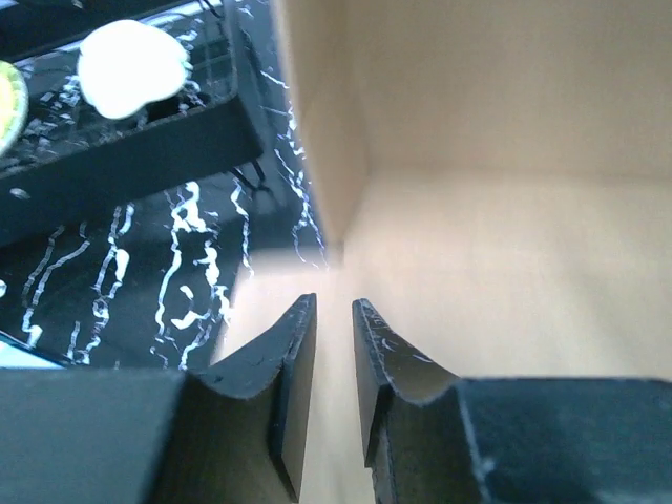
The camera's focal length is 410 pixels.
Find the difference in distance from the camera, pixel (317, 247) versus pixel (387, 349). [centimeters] approx. 16.5 cm
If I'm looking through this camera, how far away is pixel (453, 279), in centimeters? approx. 23.7 cm
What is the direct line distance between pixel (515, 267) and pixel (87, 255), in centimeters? approx. 29.3 cm
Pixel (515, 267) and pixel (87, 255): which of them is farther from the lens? pixel (87, 255)
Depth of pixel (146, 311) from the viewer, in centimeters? approx. 26.2 cm
